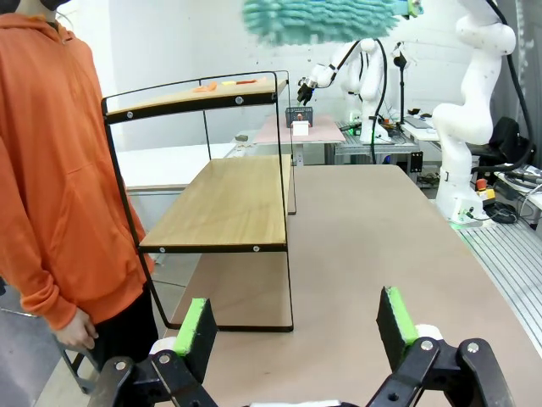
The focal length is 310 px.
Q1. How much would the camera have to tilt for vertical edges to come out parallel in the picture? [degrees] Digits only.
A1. 24

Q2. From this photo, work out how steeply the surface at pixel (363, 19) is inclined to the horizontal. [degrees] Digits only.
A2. 90

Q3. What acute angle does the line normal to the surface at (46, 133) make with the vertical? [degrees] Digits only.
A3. 88

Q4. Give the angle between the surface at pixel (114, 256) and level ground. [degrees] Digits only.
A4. 83

